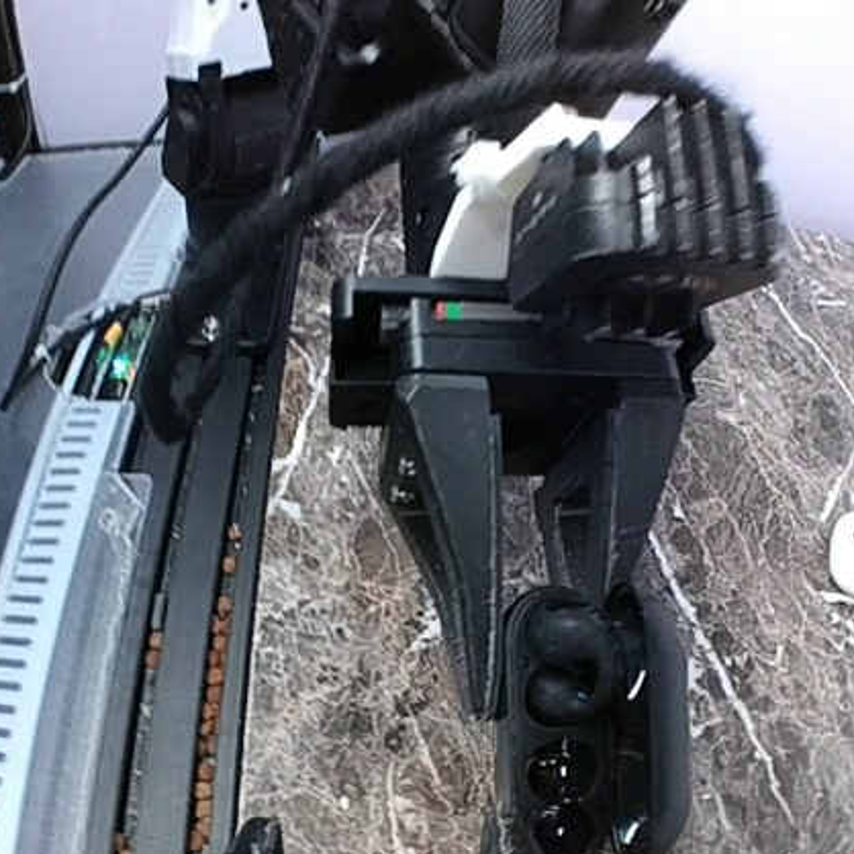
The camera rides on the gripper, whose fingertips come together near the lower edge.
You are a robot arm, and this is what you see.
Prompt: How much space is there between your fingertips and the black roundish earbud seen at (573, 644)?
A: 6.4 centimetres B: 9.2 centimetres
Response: A

